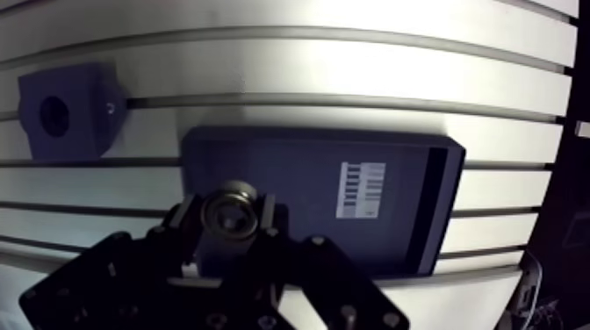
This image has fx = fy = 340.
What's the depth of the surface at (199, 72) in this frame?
9.2 in
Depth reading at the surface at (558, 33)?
8.5 in
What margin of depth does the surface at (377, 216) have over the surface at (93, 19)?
2.7 in
